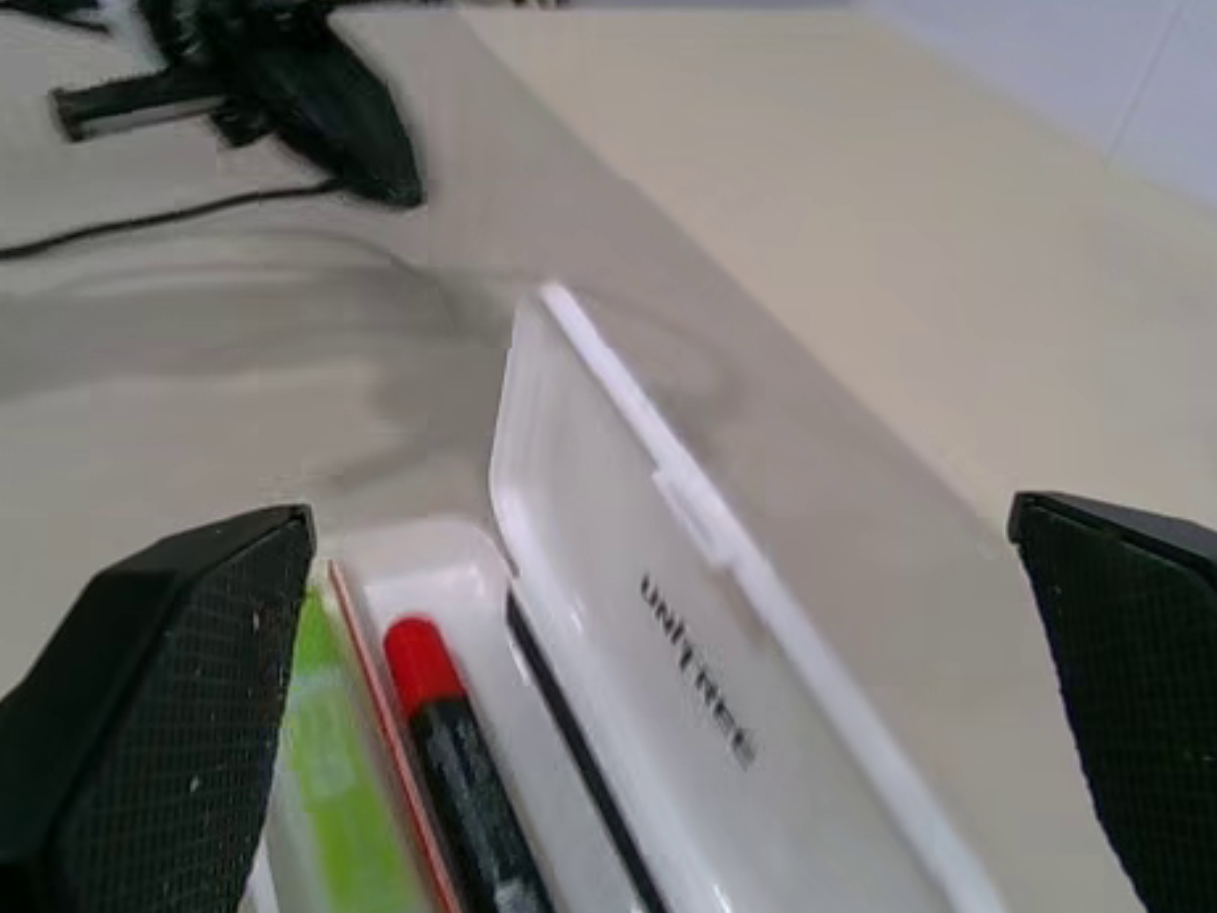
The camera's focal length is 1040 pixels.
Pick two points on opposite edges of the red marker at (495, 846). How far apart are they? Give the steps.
True size ≈ 1.8 cm
Edge pixels: (453, 863), (525, 835)
Size in pixels = √((525 - 453)² + (863 - 835)²) = 77 px
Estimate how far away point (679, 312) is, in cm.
47.0
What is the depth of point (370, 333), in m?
0.424
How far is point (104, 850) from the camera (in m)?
0.061
